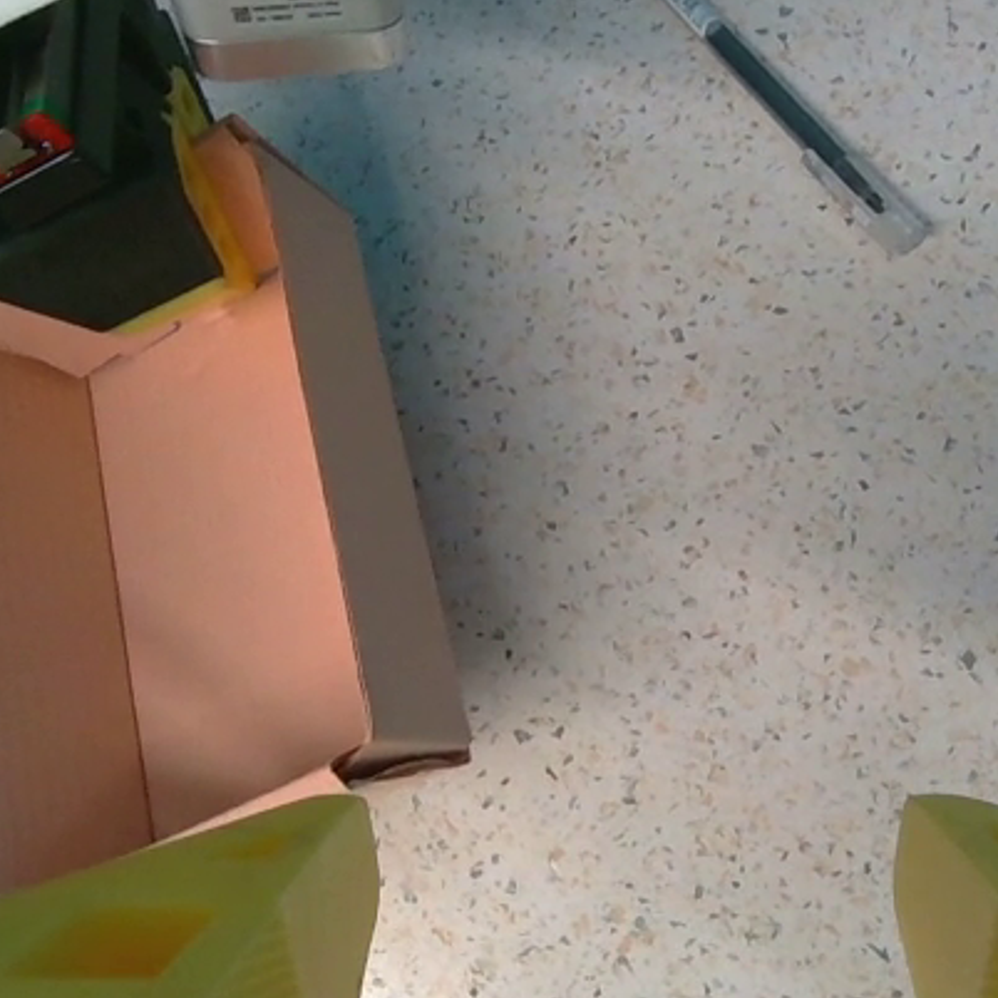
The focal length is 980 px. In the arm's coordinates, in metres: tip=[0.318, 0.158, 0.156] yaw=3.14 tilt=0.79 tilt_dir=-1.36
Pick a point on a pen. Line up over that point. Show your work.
Pen: at (778, 88)
Spot straight below the gripper: (766, 809)
Error right in the picture ≈ 0.015 m
Error up in the picture ≈ 0.192 m
Picture right, in the arm's axes = (cos(yaw), sin(yaw)) = (cos(3.14), sin(3.14)) = (-1.000, 0.002)
Picture up, in the arm's axes = (-sin(yaw), cos(yaw)) = (-0.002, -1.000)
Move = error right * picture right + error up * picture up = 0.015 * (-1.000, 0.002) + 0.192 * (-0.002, -1.000) = (-0.015, -0.192) m
Target = tip + move = (0.318, 0.158) + (-0.015, -0.192) = (0.303, -0.034) m
Distance to move = sqrt((-0.015)^2 + (-0.192)^2) = 0.193 m
Lined up before moving (within 0.02 m)? 0.193 >= 0.02, so no
